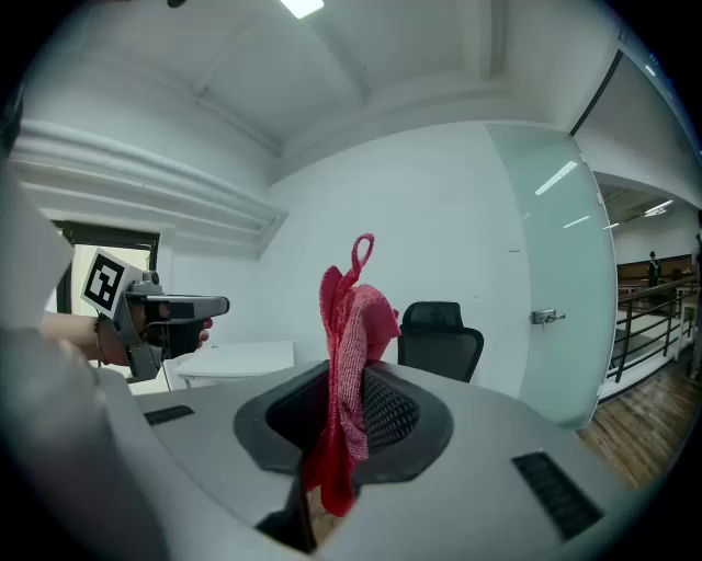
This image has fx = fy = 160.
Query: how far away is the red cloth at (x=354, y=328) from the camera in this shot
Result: 9.3 centimeters.
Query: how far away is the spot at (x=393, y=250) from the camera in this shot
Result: 114.5 centimeters.
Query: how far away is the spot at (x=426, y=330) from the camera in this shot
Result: 87.9 centimeters.
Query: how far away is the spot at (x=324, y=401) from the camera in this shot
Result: 8.6 centimeters.
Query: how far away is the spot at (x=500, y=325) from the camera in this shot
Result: 81.6 centimeters.
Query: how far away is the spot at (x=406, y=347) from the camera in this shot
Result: 101.2 centimeters.
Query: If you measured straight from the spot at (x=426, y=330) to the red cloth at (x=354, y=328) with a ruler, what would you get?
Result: 93.9 centimeters.
